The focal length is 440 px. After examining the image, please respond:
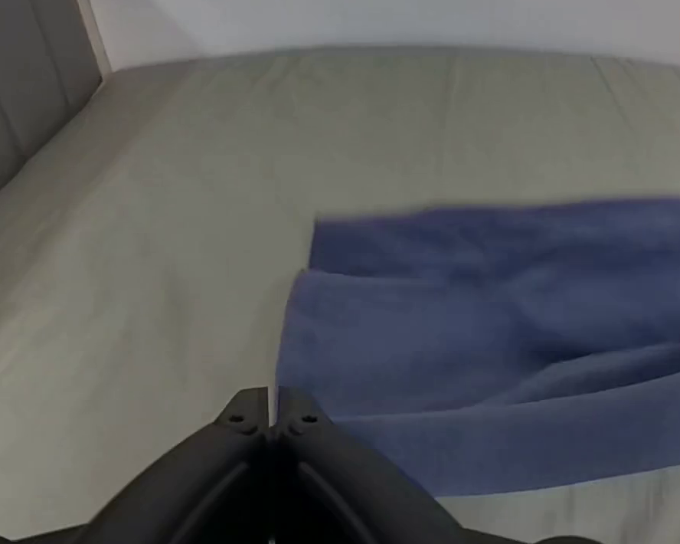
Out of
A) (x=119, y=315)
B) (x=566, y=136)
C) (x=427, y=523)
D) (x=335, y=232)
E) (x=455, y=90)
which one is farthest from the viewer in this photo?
(x=455, y=90)

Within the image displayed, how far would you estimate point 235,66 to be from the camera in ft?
2.370

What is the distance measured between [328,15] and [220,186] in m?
0.485

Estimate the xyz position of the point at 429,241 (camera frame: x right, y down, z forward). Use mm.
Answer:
(80, -26, 384)

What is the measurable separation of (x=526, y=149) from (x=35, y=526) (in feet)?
1.989

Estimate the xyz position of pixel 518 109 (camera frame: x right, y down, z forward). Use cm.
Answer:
(25.9, -22.0, 56.0)

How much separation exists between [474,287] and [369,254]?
9.5 centimetres

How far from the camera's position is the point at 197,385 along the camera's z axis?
1.008ft

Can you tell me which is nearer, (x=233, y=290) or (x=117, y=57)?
(x=233, y=290)

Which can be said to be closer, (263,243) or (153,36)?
(263,243)

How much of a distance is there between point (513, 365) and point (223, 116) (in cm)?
50.2

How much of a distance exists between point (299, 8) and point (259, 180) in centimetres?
46.9

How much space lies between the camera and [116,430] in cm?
27.9

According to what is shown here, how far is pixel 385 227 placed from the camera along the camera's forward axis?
40.2cm

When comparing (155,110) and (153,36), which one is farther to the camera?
(153,36)

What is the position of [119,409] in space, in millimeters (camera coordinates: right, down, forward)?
(-160, 109, 291)

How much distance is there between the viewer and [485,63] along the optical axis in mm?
677

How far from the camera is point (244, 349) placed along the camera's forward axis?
329 millimetres

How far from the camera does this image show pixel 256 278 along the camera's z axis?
0.377m

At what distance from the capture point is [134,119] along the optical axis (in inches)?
23.97

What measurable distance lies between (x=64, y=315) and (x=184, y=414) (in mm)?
164

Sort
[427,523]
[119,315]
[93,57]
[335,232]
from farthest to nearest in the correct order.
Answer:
[93,57] → [335,232] → [119,315] → [427,523]

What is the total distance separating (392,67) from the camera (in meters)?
0.668
